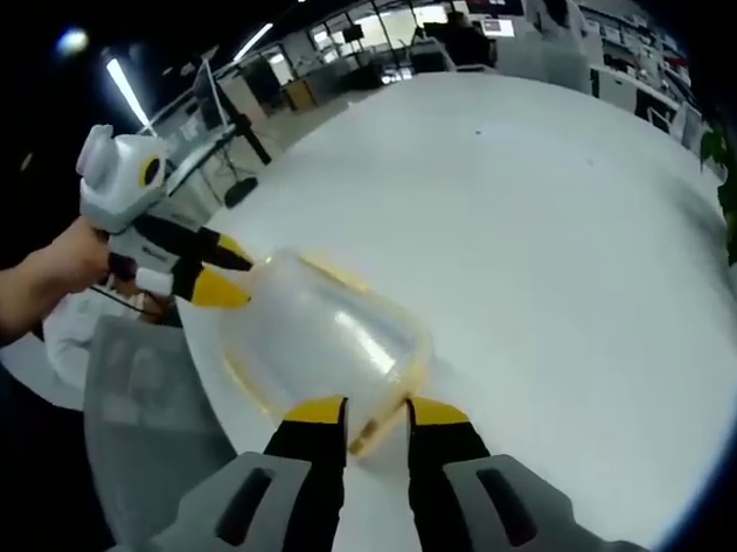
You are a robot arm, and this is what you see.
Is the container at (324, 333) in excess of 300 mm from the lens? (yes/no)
No.
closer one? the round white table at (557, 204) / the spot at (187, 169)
The round white table at (557, 204).
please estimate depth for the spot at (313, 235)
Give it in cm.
Approx. 33.4 cm.
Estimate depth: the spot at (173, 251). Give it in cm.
Approx. 18.5 cm.
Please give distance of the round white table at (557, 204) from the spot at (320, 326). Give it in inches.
Approx. 12.1 in.
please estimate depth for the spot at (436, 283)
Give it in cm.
Approx. 23.1 cm.
